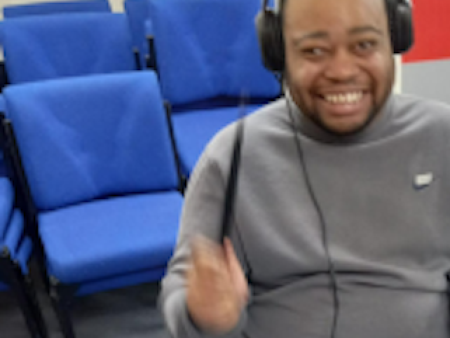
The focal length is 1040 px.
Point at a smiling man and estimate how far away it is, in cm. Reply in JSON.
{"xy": [346, 255], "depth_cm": 165.1}
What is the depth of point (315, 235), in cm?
164.9
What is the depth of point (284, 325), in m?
1.649
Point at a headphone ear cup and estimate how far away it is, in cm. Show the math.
Position in the image: (270, 40)
Edges: (266, 8), (277, 72)
Apparent size = √((277 - 266)² + (72 - 8)²) = 65 px
Physical size ≈ 10.1 cm
Distance from the camera = focal length · physical size / apparent size = 1040 · 10.1 / 65 = 161.6 cm
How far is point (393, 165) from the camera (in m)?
1.684
